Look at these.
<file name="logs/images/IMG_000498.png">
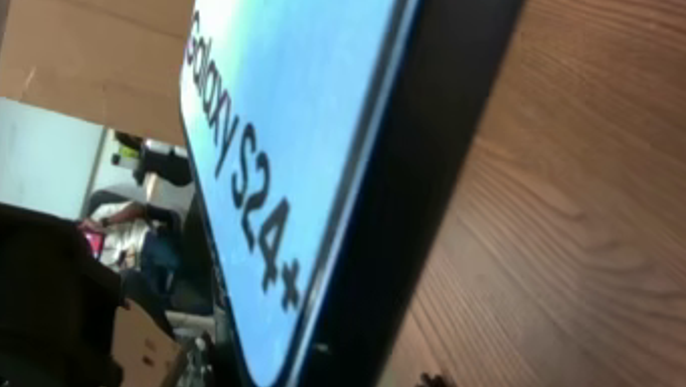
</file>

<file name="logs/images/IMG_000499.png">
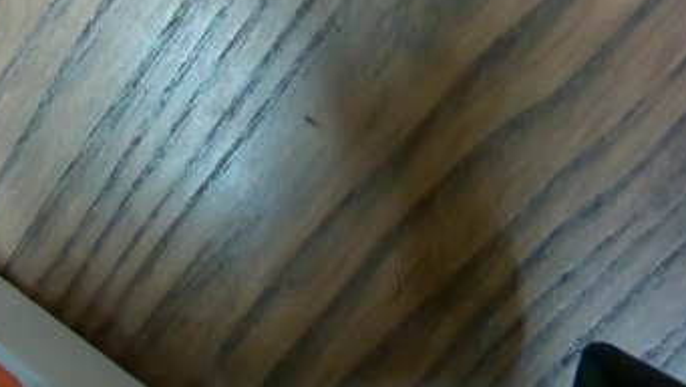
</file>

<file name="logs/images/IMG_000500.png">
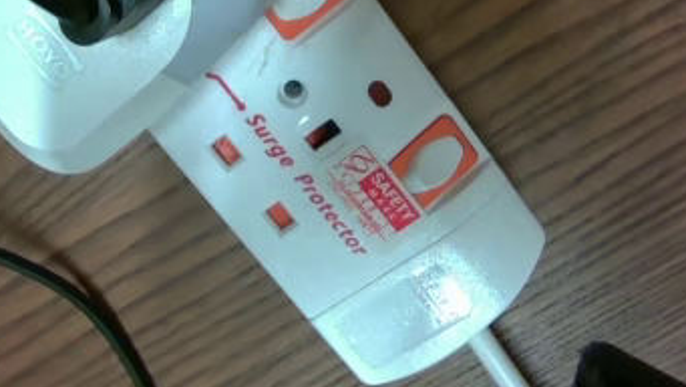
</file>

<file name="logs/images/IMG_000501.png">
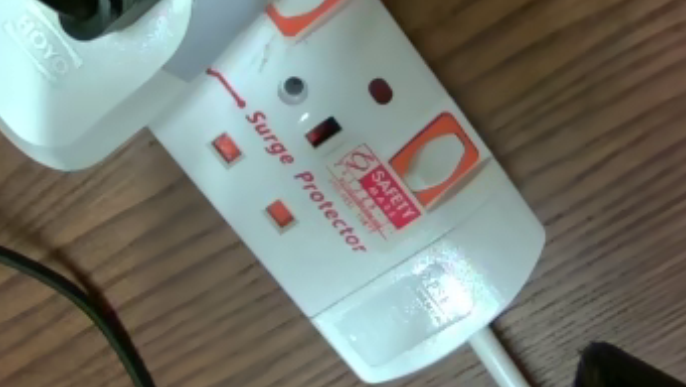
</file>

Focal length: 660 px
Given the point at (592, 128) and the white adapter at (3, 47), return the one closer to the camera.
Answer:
The white adapter at (3, 47).
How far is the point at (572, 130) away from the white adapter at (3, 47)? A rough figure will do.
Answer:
15 cm.
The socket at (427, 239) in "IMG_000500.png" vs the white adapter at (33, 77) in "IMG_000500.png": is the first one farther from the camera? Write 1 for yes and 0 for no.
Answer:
1
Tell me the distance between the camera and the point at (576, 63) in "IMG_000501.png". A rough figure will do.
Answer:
18 cm.
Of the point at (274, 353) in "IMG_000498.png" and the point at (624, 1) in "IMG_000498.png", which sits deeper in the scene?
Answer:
The point at (624, 1) in "IMG_000498.png".
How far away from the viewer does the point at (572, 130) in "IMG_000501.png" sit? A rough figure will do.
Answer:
19 cm.
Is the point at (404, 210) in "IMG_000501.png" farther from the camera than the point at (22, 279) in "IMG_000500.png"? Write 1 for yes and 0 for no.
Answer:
0
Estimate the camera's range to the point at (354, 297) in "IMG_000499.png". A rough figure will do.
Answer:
12 cm.
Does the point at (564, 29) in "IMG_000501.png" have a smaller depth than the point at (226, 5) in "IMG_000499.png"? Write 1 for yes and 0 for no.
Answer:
0
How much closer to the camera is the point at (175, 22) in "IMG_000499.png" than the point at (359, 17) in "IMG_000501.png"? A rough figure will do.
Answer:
5 cm.
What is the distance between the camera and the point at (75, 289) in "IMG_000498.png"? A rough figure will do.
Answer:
29 cm.
